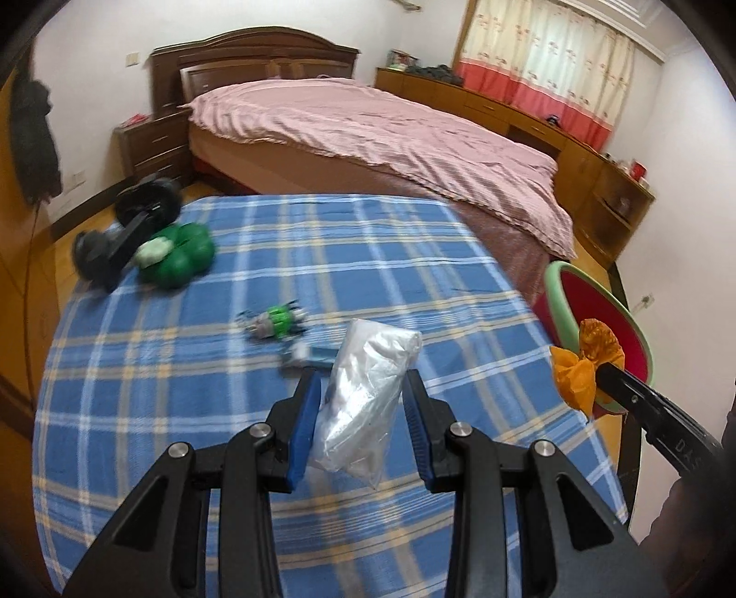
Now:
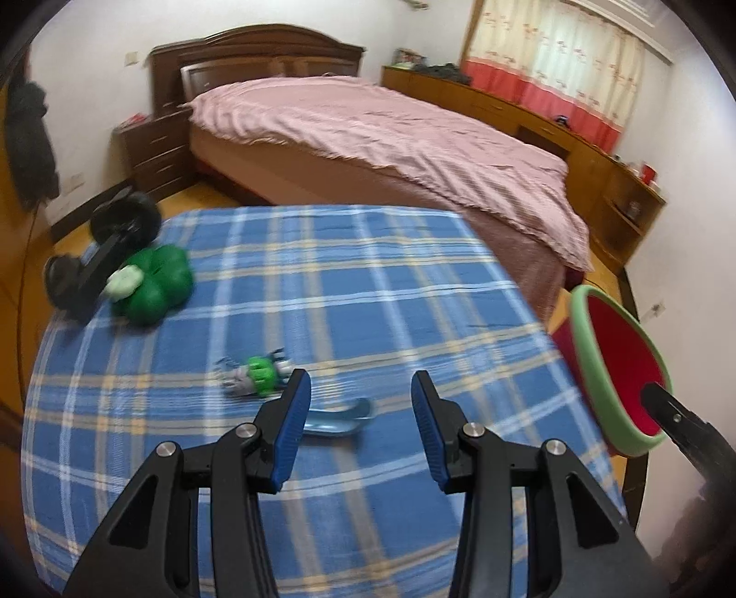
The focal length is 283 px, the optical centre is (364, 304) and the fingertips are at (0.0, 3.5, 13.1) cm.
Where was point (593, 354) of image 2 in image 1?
[565, 315]
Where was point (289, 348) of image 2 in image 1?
[301, 302]
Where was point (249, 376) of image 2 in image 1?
[269, 319]
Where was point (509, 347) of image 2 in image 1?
[489, 307]
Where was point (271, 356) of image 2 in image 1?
[287, 306]
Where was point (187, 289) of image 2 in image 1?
[210, 258]
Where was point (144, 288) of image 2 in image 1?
[173, 256]
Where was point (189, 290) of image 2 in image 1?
[211, 259]
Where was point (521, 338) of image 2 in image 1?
[501, 302]
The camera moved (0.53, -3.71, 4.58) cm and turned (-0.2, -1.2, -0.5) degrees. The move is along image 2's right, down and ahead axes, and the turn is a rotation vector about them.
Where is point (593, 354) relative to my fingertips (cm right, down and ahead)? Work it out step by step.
In image 1: (565, 315)
Lens distortion: too large to triangulate
Estimated depth ≈ 20.8 cm
Right of the camera ≈ 22.5 cm
Down from the camera ≈ 5.0 cm
Offset = (right, down, depth) − fingertips = (22.5, 5.0, 20.8) − (0.0, 3.5, 13.1) = (22.5, 1.5, 7.7) cm
Between the fingers? no
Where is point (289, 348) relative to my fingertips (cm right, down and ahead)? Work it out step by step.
In image 1: (301, 302)
Lens distortion: small
With the camera's turn undone = (301, 302) rotated by (0.2, 1.2, 0.5) degrees = (307, 301)
Parallax in y = 301 − 348 = -47 px
Pixels from centre = 301 − 304 = -3 px
Depth = (focal length × move down − pixels from centre × move ahead) ÷ parallax = (283 × (-3.71) − (-3) × 4.58) ÷ (-47) = (-1049.93 − (-13.74)) ÷ (-47) = -1036.19 ÷ (-47) = 22.0 cm
Right of the camera ≈ -6.1 cm
Down from the camera ≈ 3.6 cm
Offset = (right, down, depth) − fingertips = (-6.1, 3.6, 22.0) − (0.0, 3.5, 13.1) = (-6.1, 0.1, 8.9) cm
Between the fingers? no
